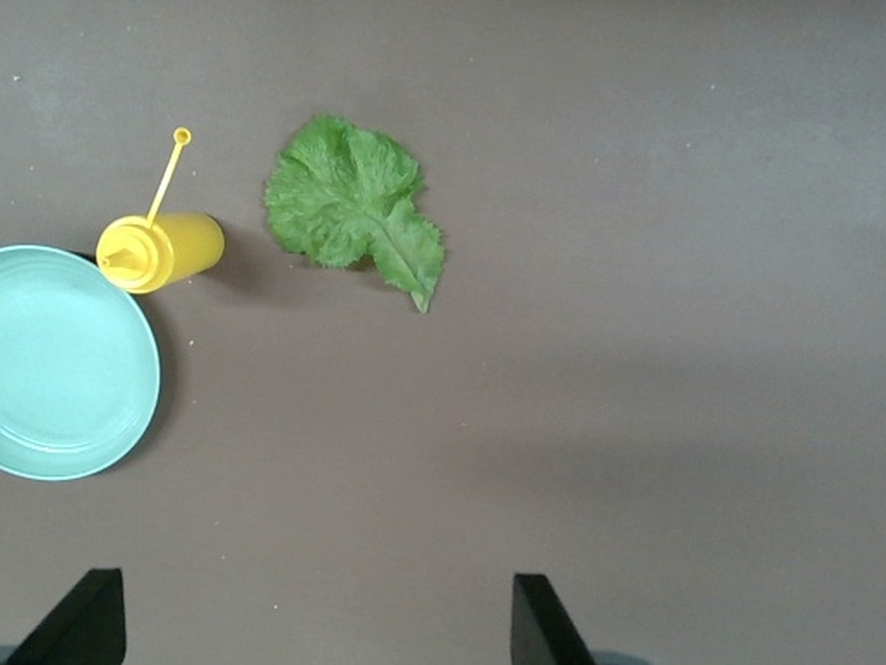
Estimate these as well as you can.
the green lettuce leaf, width
Use m.
Roughly 0.143 metres
Length of the straight line joining the mint-green plate at column 41, row 371 and the green lettuce leaf at column 341, row 189? Use m.
Roughly 0.297 metres
Say the depth of the mint-green plate. Use m.
Roughly 0.561 metres
